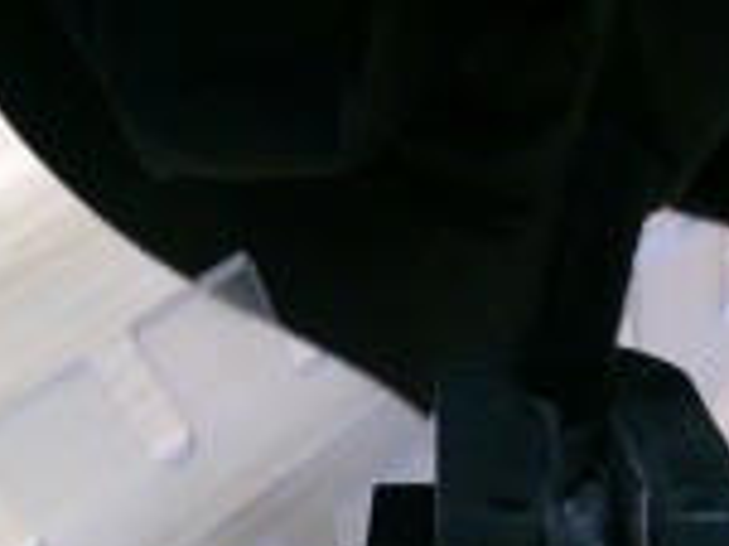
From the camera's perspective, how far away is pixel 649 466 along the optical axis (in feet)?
0.272

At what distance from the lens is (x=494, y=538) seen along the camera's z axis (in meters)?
0.077

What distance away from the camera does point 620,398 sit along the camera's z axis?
0.095 m

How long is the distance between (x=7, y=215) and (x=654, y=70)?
1.086 ft

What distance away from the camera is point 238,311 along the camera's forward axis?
220 millimetres

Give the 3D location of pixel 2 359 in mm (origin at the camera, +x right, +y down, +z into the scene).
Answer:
(-106, 26, 320)

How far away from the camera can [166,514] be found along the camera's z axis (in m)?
0.246

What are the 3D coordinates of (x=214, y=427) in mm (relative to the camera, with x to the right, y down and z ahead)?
(-34, 36, 241)

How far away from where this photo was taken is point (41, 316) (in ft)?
1.091

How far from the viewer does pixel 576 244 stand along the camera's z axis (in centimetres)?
8.9

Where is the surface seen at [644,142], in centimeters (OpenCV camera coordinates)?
(2.3, -1.0, 8.4)

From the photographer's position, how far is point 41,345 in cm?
32.2

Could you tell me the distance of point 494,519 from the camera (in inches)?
3.05
